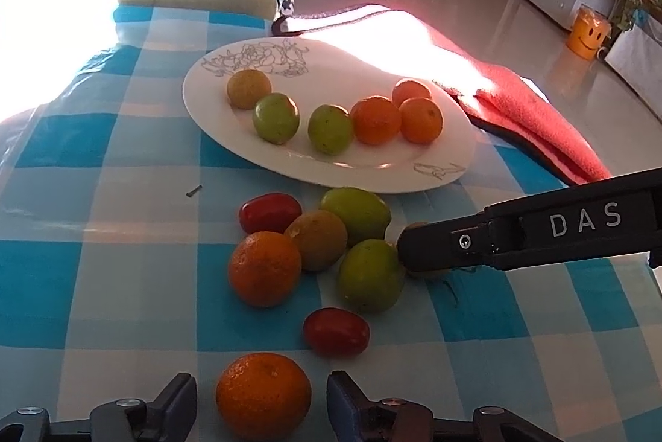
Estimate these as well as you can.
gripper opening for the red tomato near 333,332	3cm.
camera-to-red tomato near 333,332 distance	18cm.
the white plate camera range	34cm.
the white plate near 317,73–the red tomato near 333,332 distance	24cm.
